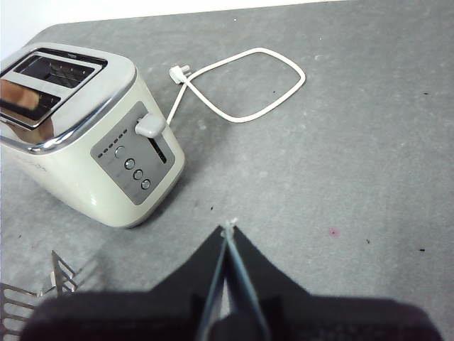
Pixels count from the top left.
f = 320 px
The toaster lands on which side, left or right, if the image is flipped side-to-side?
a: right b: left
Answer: a
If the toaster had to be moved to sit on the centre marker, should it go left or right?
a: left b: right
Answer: b
